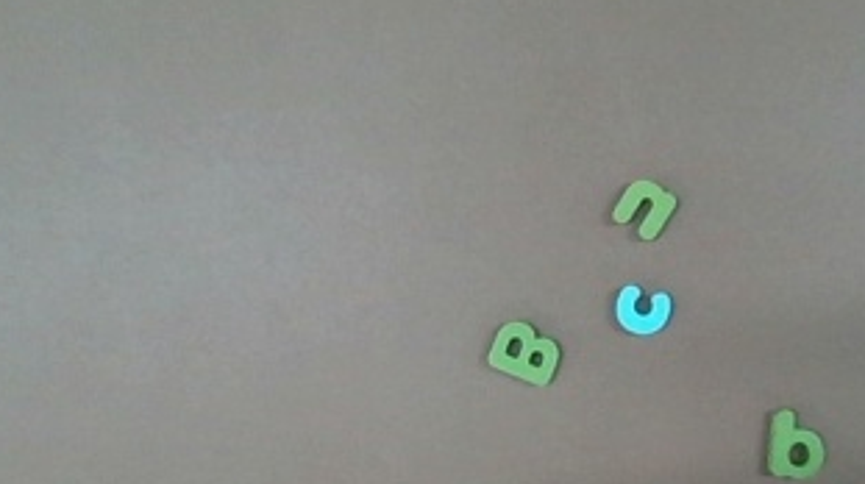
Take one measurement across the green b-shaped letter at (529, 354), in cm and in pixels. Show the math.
Physical size ~ 3.3 cm
Opposite edges: (494, 339), (558, 366)
Apparent size = sqrt((558 - 494)**2 + (366 - 339)**2) = 69 px
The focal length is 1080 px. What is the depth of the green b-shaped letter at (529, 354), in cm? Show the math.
Depth = focal length * physical size / apparent size = 1080 * 3.3 / 69 = 51.7 cm
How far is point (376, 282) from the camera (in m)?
0.52
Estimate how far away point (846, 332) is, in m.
0.52
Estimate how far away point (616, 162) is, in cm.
51.4
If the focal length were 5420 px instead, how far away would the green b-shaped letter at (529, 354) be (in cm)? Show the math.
Depth = focal length * physical size / apparent size = 5420 * 3.3 / 69 = 259.2 cm
